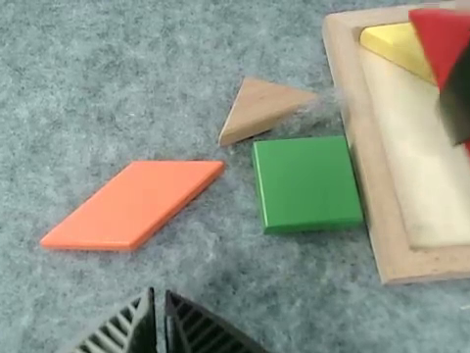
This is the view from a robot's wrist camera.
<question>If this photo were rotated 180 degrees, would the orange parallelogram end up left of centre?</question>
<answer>No</answer>
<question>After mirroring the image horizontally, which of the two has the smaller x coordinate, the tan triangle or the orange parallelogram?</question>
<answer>The tan triangle</answer>
